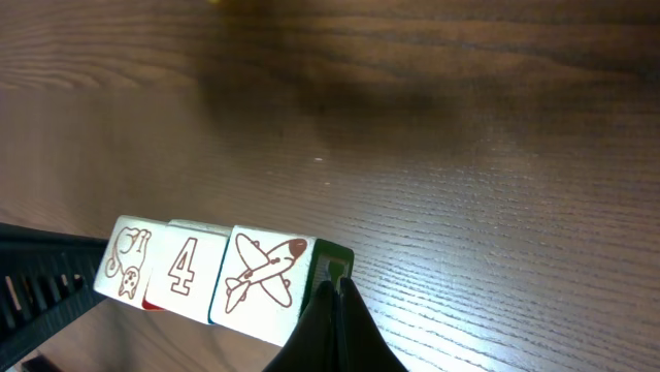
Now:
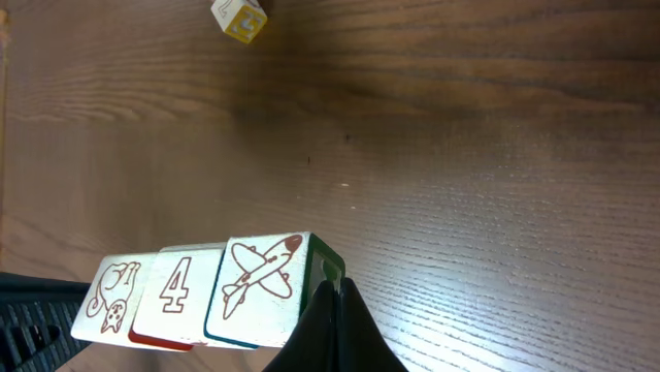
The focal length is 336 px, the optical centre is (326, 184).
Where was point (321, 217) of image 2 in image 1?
[293, 193]
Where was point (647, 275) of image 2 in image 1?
[626, 254]
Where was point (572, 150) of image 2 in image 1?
[558, 122]
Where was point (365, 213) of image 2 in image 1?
[339, 189]
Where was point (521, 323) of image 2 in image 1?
[497, 304]
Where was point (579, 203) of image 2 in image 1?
[562, 179]
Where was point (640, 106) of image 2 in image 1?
[632, 75]
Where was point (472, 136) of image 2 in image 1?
[454, 107]
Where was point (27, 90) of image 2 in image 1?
out of view
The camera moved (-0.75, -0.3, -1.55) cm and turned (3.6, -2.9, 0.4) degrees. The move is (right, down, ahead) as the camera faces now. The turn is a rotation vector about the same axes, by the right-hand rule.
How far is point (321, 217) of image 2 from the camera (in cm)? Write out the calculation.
In image 1: (293, 193)
Lens distortion: small
Corrected for the turn = (293, 193) rotated by (-3.6, 2.9, -0.4) degrees = (310, 214)
Disparity in x = 310 - 321 = -11 px
Pixels from centre = 310 - 326 = -16 px
Depth = (focal length * move right - pixels from centre * move ahead) / disparity = (336 * (-0.75) - (-16) * (-1.55)) / (-11) = (-252 - 24.8) / (-11) = -276.8 / (-11) = 25.2 cm
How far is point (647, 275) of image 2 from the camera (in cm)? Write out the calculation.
In image 1: (626, 254)
Lens distortion: small
Corrected for the turn = (626, 254) rotated by (-3.6, 2.9, -0.4) degrees = (664, 278)
Disparity in x = 664 - 647 = 17 px
Pixels from centre = 664 - 326 = 338 px
Depth = (focal length * move right - pixels from centre * move ahead) / disparity = (336 * (-0.75) - 338 * (-1.55)) / 17 = (-252 - (-523.9)) / 17 = 271.9 / 17 = 16.0 cm
